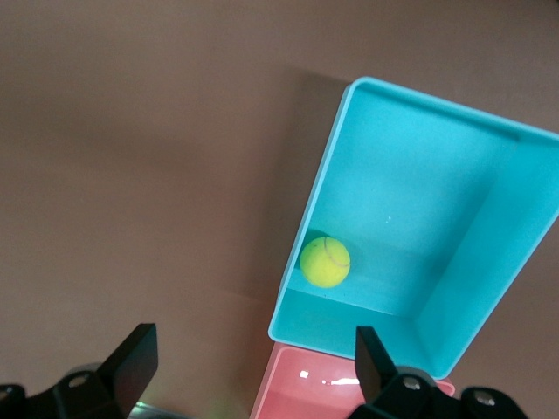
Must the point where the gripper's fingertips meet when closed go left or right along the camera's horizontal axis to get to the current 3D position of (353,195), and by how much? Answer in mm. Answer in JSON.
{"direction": "right", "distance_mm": 102}

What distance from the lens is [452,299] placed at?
444 millimetres

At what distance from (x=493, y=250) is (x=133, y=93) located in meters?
0.463

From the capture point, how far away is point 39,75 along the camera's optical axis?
15.31 inches

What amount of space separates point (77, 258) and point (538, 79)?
2.069 ft

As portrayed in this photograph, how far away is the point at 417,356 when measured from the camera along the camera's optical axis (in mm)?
450

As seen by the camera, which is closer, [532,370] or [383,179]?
[383,179]

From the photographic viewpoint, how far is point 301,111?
0.391 meters

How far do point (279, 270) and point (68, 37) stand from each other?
0.379 m

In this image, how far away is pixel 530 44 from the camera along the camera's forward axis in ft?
1.149

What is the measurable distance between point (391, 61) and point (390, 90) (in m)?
0.100

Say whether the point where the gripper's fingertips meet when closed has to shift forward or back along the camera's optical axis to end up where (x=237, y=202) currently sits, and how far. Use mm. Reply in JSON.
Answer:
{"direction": "forward", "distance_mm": 279}

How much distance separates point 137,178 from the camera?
1.429 ft

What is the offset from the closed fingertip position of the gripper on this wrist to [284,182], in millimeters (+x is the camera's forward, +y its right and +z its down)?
(265, 14, -95)

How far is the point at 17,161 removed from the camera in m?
0.434

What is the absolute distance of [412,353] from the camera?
452mm

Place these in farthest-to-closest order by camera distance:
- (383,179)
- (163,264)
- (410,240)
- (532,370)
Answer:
1. (532,370)
2. (163,264)
3. (410,240)
4. (383,179)

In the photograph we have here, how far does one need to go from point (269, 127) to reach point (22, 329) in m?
0.537

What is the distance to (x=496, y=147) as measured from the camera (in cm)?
39.7

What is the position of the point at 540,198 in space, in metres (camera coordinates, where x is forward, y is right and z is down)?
(0.353, 0.272, -0.013)

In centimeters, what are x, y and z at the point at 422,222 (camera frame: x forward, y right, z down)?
(44.2, 18.4, 1.5)

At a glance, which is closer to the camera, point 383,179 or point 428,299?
point 383,179

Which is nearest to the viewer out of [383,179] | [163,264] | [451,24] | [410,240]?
[451,24]

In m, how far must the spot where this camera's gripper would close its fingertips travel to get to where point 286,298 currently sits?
0.323

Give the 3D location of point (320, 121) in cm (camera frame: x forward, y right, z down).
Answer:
(39.5, 4.6, -10.4)

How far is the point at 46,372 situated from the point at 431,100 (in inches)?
29.07
